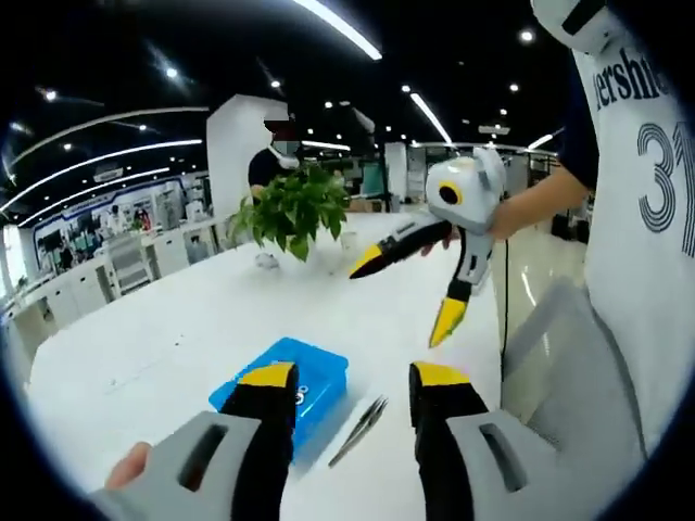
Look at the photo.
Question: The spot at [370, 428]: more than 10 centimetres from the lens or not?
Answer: yep

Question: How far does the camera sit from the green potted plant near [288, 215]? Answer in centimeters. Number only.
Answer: 57.7

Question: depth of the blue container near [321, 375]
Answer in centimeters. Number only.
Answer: 32.8

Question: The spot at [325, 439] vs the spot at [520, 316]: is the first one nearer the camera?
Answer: yep

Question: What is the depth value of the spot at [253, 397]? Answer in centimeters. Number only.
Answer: 7.0

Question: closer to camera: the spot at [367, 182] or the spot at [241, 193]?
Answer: spot at [367, 182]

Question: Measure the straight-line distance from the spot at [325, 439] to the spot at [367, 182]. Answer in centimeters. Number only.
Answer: 181.4

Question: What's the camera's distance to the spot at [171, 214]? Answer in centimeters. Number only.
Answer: 257.6

